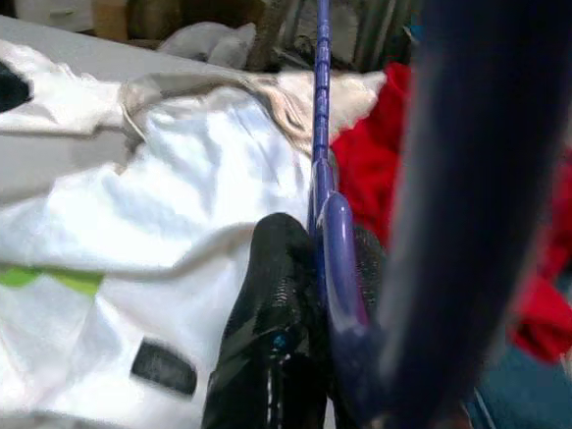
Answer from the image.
So how far away from us is pixel (296, 157) in this picture? Reply in plain English.
Somewhere near 0.250 m.
So how far away from us is pixel (88, 203) in this picture? Reply in plain English.
Somewhere near 0.230 m.
So how far away from us is pixel (24, 144) in this picture? Reply in plain English.
Somewhere near 0.401 m.
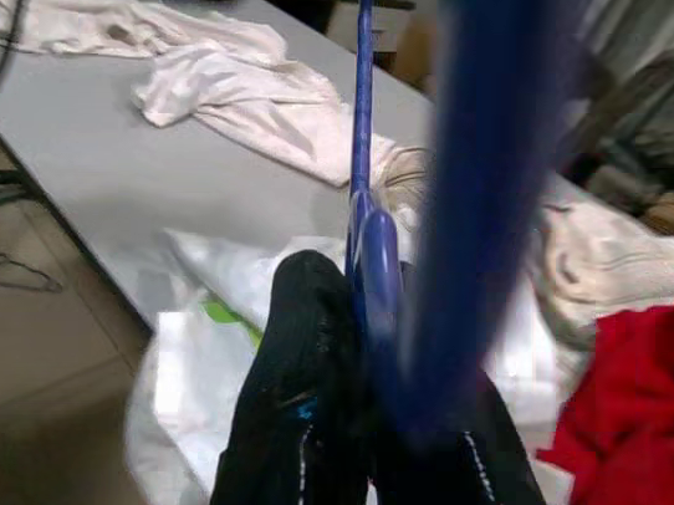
So how far away from us is pixel (604, 343) in this picture? Reply in plain English.
Somewhere near 0.292 m.
So how far away from us is pixel (537, 427) in this picture? Reply in plain English.
Somewhere near 0.231 m.
So how far away from us is pixel (297, 149) in this picture? Reply in plain English.
Somewhere near 0.546 m.
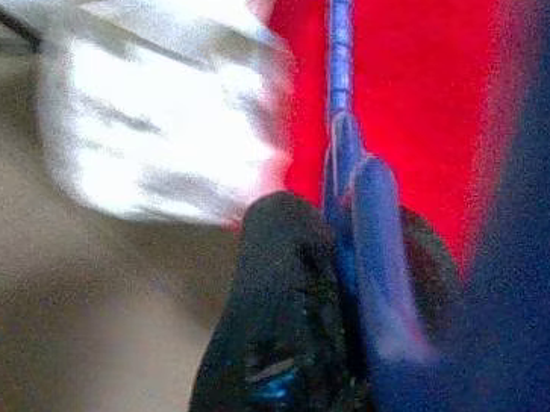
So how far away from us is pixel (90, 152) in this picture? Reply in plain English.
Somewhere near 0.353 m.
So how far away from us is pixel (200, 138) in this picture? Reply in plain English.
Somewhere near 0.314 m.
So how far away from us is pixel (247, 152) in this picture? Reply in plain English.
Somewhere near 0.311 m.
